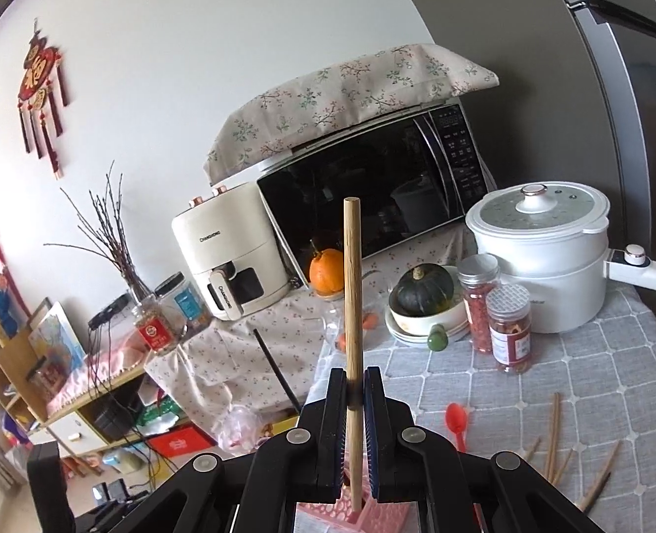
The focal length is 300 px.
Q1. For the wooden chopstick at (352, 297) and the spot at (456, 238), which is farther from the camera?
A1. spot at (456, 238)

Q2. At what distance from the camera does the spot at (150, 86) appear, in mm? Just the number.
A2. 731

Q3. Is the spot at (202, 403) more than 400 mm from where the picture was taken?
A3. Yes

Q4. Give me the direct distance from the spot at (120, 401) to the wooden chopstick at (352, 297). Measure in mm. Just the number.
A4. 1107

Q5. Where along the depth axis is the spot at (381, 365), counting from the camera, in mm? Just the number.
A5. 483

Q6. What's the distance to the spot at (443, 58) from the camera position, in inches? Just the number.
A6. 18.2

